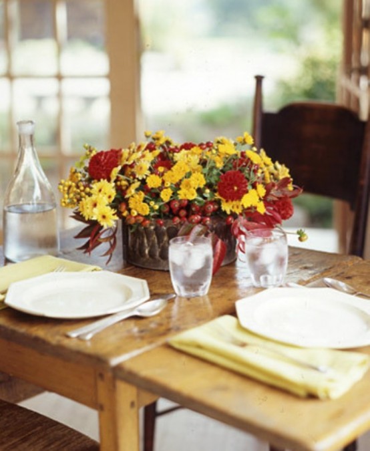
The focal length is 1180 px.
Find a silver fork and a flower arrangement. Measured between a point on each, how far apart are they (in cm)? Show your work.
Silver fork: pixel (276, 351), depth: about 179.6 cm
Flower arrangement: pixel (177, 187), depth: about 218.9 cm
Difference in the image plane: about 30.4 cm
Depth difference = 218.9 - 179.6 = 39.3 cm
Straight-line distance = sqrt(difference in the image plane^2 + depth difference^2) = sqrt(30.4^2 + 39.3^2) = 49.7 cm
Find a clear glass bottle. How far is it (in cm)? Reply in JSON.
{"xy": [29, 204], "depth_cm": 238.0}
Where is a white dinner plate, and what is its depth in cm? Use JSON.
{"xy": [76, 294], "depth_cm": 207.4}
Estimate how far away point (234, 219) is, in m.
2.220
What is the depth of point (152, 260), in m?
2.245
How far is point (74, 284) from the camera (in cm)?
212.7
